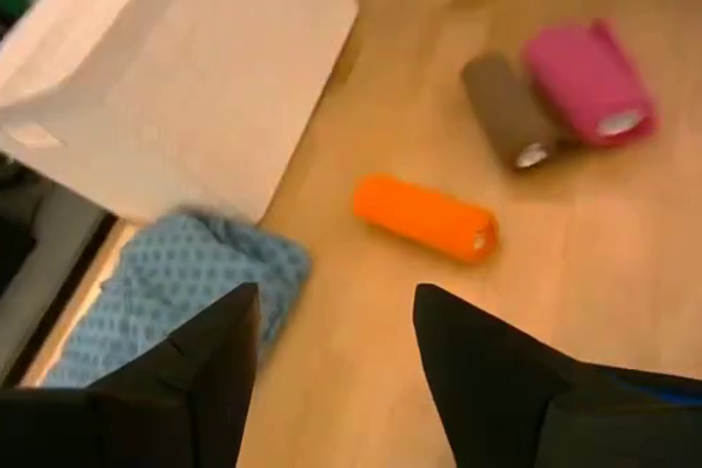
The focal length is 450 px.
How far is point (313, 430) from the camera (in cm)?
29.9
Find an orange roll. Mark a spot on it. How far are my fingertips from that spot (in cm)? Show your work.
Where the fingertips would meet: pixel (333, 304), depth ≈ 11.0 cm
Orange roll: pixel (444, 223), depth ≈ 28.9 cm
Forward = object depth - fingertip depth = 28.9 - 11.0 = 17.9 cm
Right of the fingertips ≈ 9.0 cm
Down from the fingertips ≈ -2.2 cm
Total distance = √(forward² + right² + down²) = √(17.9² + 9.0² + (-2.2)²) = 20.2 cm
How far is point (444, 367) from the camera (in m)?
0.089
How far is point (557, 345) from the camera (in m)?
0.254
